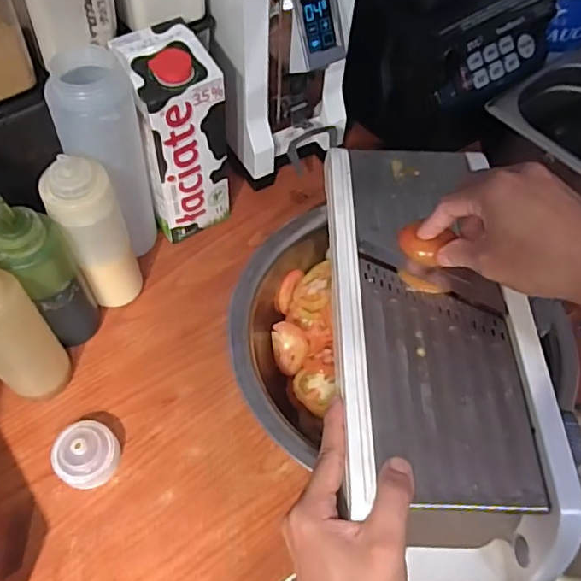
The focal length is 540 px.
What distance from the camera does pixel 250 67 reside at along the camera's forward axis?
534mm

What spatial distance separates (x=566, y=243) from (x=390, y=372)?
13.7cm

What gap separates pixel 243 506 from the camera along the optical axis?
1.512 feet

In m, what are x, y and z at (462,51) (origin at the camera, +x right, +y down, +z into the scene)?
(0.168, -0.235, 0.560)

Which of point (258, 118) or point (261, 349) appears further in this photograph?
point (258, 118)

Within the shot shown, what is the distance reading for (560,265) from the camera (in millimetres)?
334

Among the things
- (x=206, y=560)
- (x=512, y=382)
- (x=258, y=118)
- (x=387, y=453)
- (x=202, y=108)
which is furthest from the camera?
(x=258, y=118)

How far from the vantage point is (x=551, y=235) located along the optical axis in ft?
1.102

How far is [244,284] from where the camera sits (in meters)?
0.465

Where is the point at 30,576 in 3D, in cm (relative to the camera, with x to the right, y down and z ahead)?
(-21.2, 23.2, 42.1)

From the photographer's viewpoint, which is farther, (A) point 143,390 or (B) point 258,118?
(B) point 258,118

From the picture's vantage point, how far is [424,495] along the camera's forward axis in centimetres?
34.4

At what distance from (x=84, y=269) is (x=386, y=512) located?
1.110 ft

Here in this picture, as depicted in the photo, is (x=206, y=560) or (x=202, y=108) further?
(x=202, y=108)

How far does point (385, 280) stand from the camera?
1.415ft

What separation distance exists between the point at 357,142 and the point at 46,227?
425 mm

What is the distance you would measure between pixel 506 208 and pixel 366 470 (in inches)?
7.30

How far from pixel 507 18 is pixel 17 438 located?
624 millimetres

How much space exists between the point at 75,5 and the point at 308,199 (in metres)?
0.315

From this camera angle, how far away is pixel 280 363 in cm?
49.0

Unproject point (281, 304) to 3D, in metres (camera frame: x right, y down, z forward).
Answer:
(-0.010, 0.014, 0.513)

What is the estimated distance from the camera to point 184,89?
18.29 inches

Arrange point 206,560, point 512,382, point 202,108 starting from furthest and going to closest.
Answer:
point 202,108
point 206,560
point 512,382
